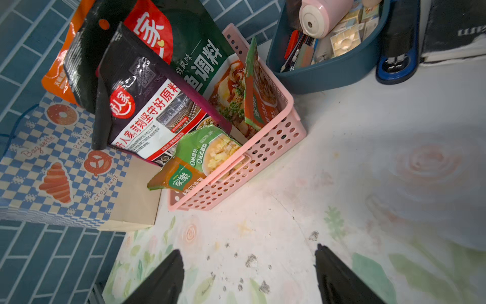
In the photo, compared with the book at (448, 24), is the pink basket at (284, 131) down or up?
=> Down
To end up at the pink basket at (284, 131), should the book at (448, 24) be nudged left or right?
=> Left
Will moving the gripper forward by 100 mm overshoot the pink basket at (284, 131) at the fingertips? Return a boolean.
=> False
